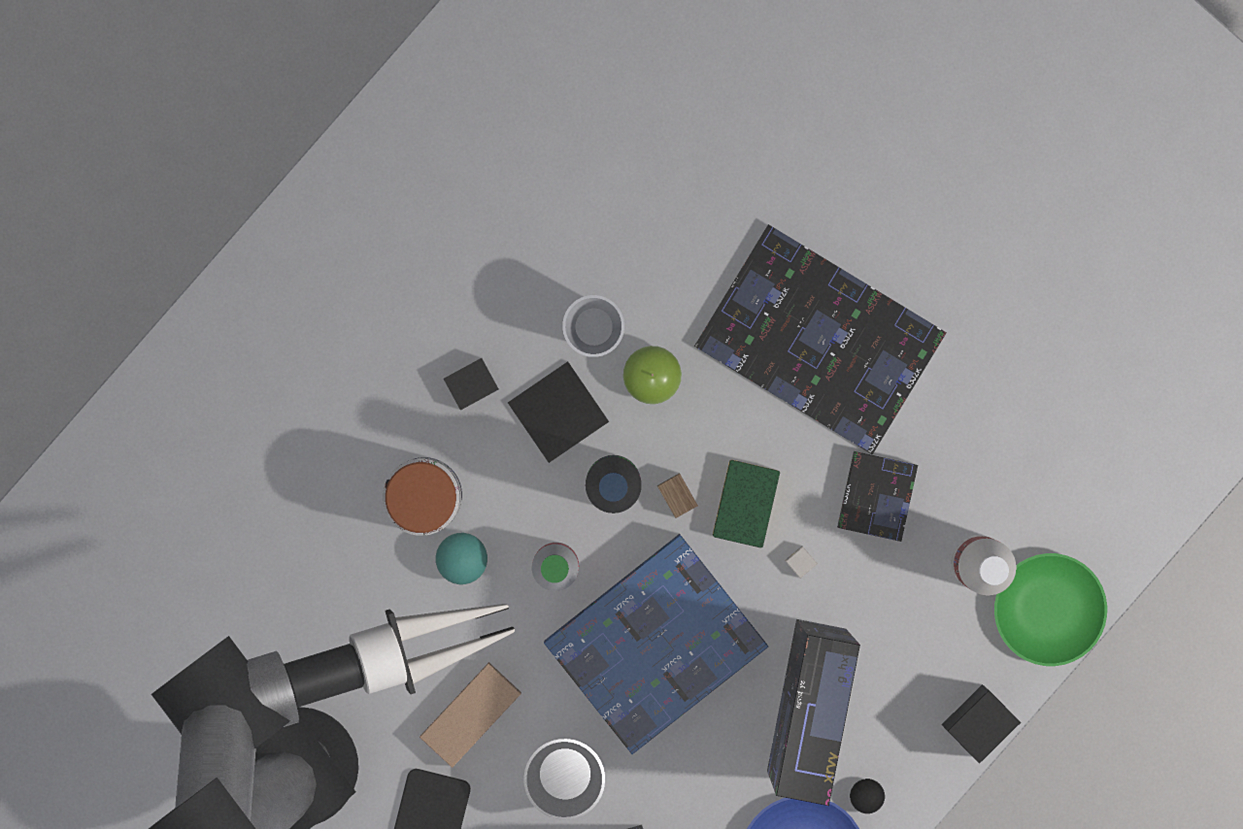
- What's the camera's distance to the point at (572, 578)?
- 5.39 metres.
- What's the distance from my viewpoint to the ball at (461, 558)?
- 5.41 metres.
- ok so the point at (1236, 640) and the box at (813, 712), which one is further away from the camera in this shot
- The point at (1236, 640).
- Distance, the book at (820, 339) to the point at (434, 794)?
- 0.65 metres.
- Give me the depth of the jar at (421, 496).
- 5.35 metres.
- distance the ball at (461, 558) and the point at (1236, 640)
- 1.15 metres.
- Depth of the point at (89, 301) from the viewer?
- 6.09 metres.
